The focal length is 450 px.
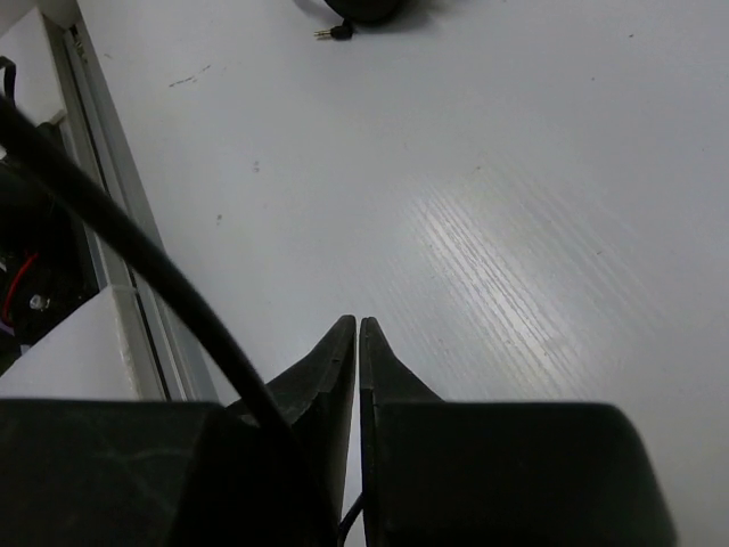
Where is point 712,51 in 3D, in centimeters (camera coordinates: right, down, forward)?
(15.4, -10.0, 20.2)

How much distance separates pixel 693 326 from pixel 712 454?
0.046 metres

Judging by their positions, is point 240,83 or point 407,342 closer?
point 407,342

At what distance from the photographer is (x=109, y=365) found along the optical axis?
0.272 metres

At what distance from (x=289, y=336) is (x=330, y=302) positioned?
2.9 cm

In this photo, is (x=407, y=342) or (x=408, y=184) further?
(x=408, y=184)

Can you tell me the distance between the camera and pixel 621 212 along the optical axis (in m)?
0.195

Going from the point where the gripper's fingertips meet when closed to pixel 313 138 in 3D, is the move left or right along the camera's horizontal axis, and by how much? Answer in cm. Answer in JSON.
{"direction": "left", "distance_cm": 3.2}

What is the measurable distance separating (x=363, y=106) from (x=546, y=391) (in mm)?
189

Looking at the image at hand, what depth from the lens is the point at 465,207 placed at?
0.223 metres

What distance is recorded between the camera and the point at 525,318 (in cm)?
19.5

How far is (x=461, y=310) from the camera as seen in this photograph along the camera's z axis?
207 millimetres

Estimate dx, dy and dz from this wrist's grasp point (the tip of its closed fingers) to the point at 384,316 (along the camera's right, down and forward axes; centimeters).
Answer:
(1.1, 0.3, 7.2)

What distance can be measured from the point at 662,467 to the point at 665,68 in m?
0.176

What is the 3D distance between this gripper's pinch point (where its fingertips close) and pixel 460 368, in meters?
0.071

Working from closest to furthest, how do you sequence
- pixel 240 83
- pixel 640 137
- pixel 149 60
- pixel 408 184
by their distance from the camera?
1. pixel 640 137
2. pixel 408 184
3. pixel 240 83
4. pixel 149 60

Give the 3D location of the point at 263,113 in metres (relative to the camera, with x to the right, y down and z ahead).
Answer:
(-0.075, -0.106, 0.302)

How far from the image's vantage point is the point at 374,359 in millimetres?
103

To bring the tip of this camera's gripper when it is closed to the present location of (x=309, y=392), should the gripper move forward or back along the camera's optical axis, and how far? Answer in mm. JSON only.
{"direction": "back", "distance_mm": 65}

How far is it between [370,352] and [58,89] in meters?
0.453

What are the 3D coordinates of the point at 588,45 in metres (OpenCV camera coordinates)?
(0.110, -0.116, 0.227)

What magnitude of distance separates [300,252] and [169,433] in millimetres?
223

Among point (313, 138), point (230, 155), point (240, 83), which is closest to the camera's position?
point (313, 138)

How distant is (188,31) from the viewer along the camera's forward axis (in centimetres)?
36.9

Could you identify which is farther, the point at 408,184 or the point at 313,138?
the point at 313,138

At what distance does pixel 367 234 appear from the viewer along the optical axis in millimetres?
240

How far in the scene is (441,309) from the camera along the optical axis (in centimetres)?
21.1
